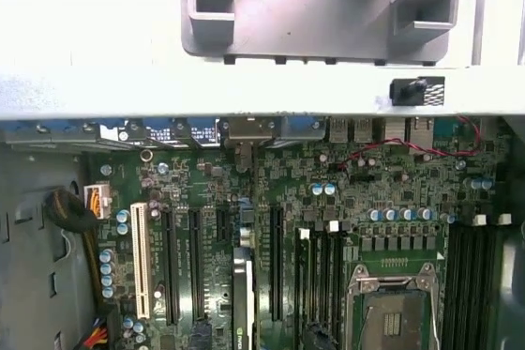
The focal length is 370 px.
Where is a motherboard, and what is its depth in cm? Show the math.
Location: (272, 251)
Endpoints: (101, 276), (446, 276)
Apparent size = 446 - 101 = 345 px
Physical size ≈ 27.4 cm
Depth = focal length × physical size / apparent size = 370 × 27.4 / 345 = 29.4 cm
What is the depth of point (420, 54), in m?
0.288
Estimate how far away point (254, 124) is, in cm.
16.5
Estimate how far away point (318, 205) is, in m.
0.284
